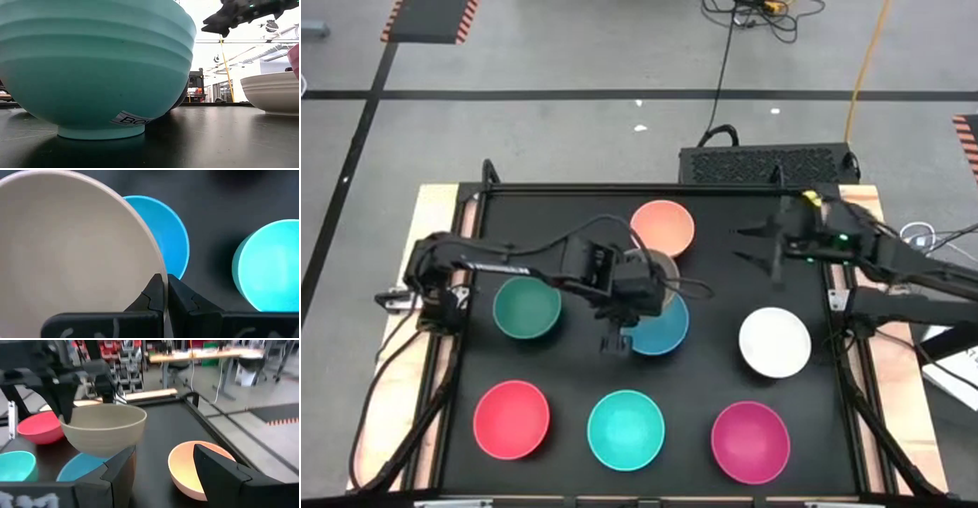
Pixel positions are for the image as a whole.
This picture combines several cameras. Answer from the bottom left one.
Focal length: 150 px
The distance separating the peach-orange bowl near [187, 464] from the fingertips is 12.6 inches.
